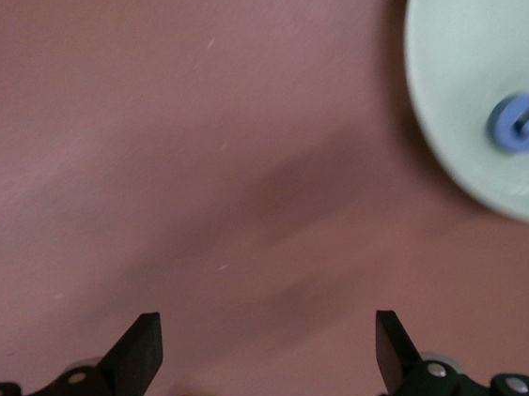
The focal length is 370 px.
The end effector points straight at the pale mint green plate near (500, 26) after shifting 11.7 centimetres right and 13.7 centimetres up.
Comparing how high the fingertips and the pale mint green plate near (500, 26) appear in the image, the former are lower.
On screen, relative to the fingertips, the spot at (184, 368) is lower.
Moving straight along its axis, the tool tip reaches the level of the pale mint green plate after 3.5 centimetres.
